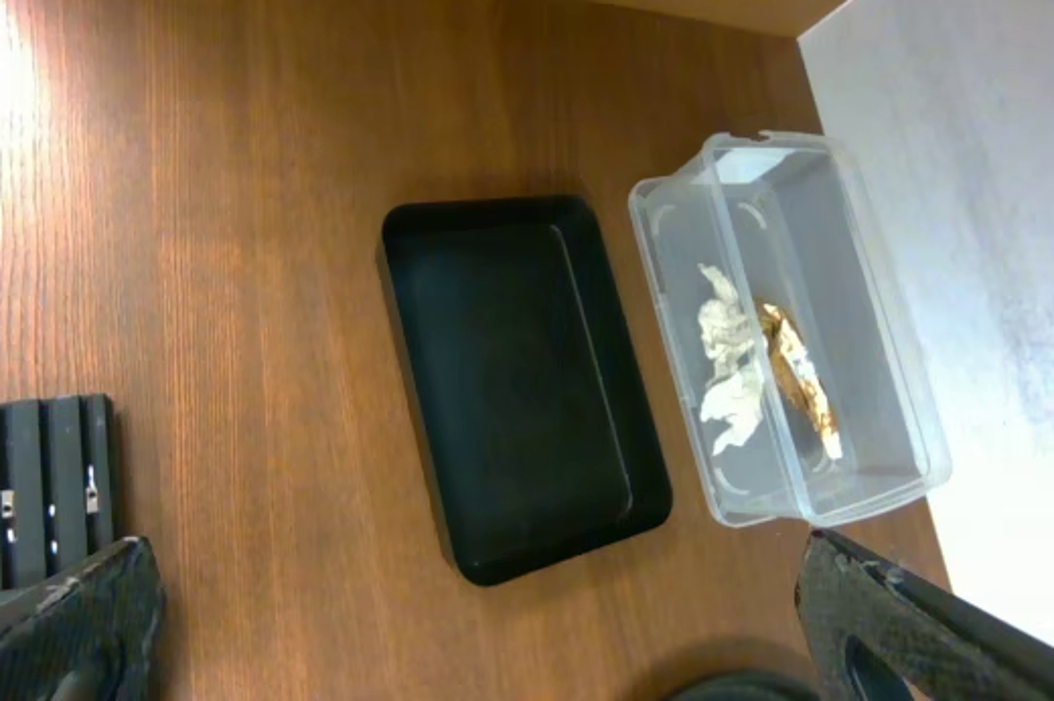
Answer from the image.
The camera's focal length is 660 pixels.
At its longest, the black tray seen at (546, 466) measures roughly 27.9 cm.
